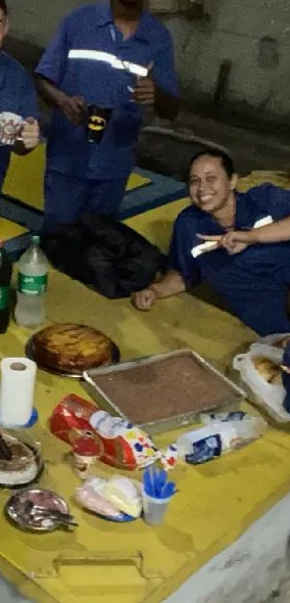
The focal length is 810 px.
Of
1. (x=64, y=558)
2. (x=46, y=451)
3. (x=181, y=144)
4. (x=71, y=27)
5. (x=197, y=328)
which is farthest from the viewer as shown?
(x=181, y=144)

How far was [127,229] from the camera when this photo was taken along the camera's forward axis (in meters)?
2.93

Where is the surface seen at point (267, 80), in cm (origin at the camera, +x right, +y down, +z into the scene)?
(90, -164, 602)

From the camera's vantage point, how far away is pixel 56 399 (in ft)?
6.83

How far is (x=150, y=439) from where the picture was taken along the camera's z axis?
1928 mm

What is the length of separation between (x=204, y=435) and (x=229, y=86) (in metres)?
4.73

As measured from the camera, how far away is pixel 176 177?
16.0 ft

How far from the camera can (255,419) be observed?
207 centimetres

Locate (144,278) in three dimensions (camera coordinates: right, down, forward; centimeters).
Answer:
(0, -8, 273)

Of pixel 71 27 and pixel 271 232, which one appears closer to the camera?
pixel 271 232

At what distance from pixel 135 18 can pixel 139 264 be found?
1101 mm

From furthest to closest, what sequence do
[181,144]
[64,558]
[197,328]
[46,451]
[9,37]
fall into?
1. [9,37]
2. [181,144]
3. [197,328]
4. [46,451]
5. [64,558]

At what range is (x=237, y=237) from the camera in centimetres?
259

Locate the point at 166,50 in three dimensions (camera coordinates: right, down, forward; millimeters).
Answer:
(91, -1038, 3358)

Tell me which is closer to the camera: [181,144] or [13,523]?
[13,523]

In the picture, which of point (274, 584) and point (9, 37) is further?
point (9, 37)

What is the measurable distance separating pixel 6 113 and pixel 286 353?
1.26m

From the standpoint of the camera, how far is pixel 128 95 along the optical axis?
327 centimetres

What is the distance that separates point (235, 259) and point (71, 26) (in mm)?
1209

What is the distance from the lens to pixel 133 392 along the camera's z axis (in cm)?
211

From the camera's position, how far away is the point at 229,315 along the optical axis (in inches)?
103

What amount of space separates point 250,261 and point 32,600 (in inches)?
58.8

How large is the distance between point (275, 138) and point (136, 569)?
4.71 m
